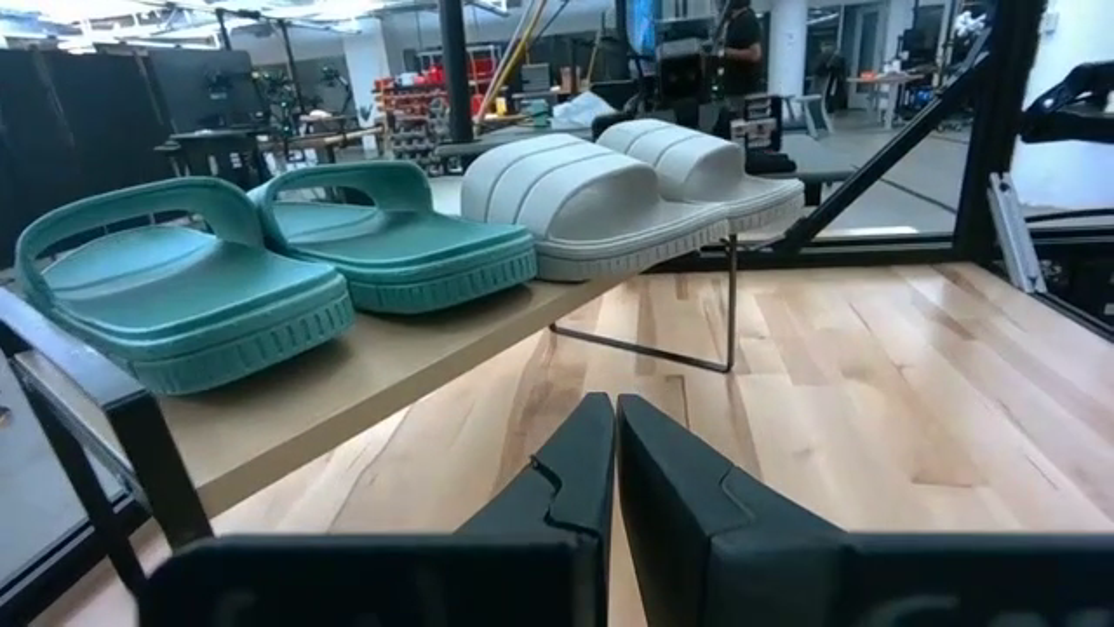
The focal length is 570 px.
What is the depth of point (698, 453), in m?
0.078
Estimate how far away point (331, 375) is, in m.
0.216
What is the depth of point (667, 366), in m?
0.505
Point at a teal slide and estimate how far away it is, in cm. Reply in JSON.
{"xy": [423, 260], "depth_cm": 24.1}
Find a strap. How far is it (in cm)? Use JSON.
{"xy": [206, 197], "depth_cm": 27.2}
